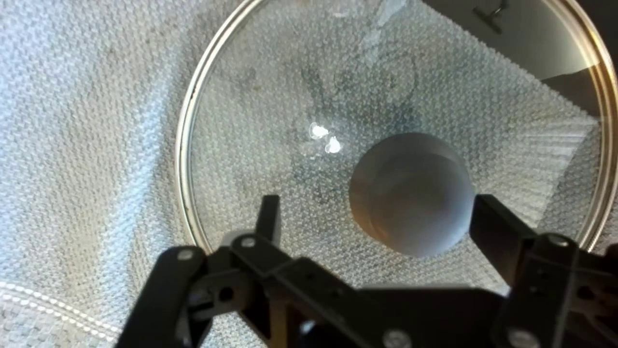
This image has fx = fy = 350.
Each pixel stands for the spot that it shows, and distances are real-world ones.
- Euclidean distance pixel (193,20) to pixel (163,259): 14.6 centimetres
- camera range gap pixel (193,20) over pixel (262,210): 5.9 centimetres
- camera-to-pixel (516,41) distance: 20.1 centimetres
